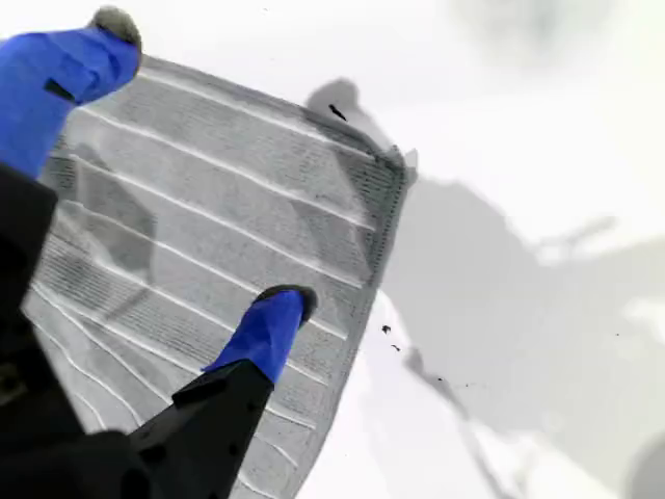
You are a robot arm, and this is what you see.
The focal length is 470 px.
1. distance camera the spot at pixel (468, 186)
About 148 millimeters.
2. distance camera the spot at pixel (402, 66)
About 147 millimeters.
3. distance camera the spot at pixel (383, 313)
About 171 millimeters.
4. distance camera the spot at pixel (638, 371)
About 140 millimeters.
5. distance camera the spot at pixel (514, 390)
About 157 millimeters.
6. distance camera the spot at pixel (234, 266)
About 190 millimeters.
